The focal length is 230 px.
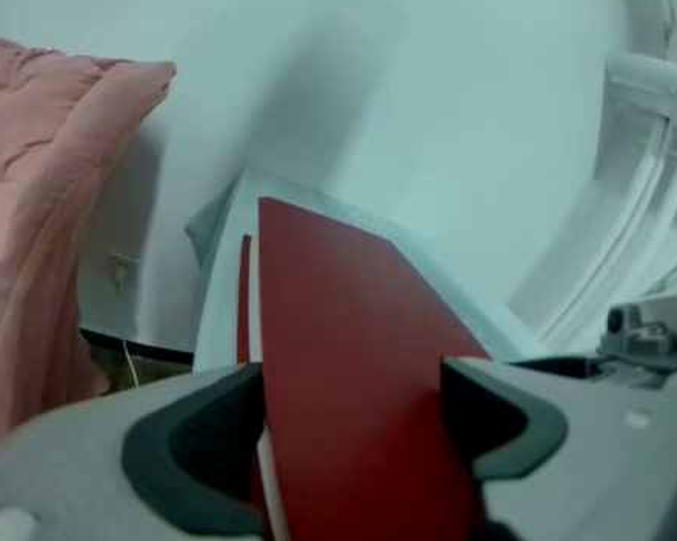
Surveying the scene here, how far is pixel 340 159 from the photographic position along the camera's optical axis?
0.471 metres

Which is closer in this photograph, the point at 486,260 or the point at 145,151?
the point at 145,151

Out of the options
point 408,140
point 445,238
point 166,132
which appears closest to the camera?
point 166,132

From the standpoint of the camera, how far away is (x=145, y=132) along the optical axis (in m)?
0.307

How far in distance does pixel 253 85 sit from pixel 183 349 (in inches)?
29.00

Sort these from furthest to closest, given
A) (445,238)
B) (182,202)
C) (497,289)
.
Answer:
(497,289), (445,238), (182,202)

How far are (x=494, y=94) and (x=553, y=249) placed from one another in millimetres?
1135

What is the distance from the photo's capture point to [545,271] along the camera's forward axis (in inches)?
44.52

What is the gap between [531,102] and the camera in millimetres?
506

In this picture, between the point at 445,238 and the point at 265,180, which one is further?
the point at 445,238

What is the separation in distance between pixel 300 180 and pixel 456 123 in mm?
433

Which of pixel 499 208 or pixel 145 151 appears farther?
pixel 499 208

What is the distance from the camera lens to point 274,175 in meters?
0.446

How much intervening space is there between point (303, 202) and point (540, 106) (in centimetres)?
88.7

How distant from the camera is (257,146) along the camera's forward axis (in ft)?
1.318

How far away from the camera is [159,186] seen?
37.5 centimetres

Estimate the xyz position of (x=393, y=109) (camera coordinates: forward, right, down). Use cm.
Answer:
(43.4, 12.0, -35.5)

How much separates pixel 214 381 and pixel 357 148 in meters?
0.505

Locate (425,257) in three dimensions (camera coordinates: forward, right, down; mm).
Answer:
(496, 194, -28)

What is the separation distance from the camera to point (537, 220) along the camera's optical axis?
888 mm

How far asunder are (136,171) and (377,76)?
52.0cm

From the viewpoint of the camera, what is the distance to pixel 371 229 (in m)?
0.462

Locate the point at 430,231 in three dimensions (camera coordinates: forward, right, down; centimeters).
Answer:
(68.4, 28.6, -12.0)
